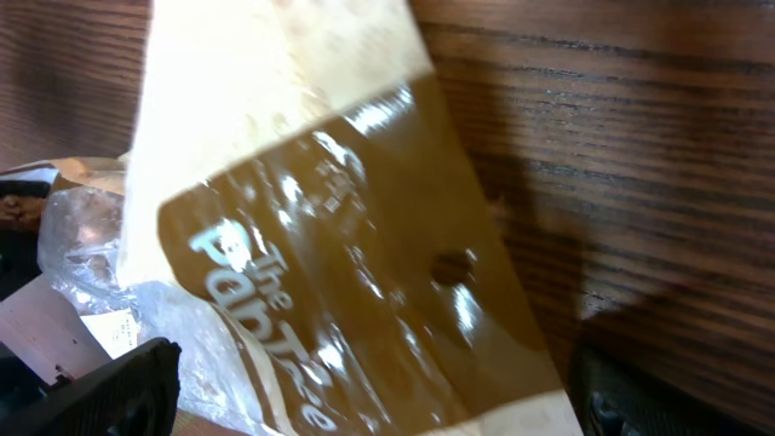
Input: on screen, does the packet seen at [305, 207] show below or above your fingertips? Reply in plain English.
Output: The packet seen at [305, 207] appears above the fingertips in the photo.
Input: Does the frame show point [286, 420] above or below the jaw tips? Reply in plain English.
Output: In the frame, point [286, 420] is below the jaw tips.
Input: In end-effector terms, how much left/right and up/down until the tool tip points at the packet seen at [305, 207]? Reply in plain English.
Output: Needs 0.8 inches to the left and 1.2 inches up to point at the packet seen at [305, 207].
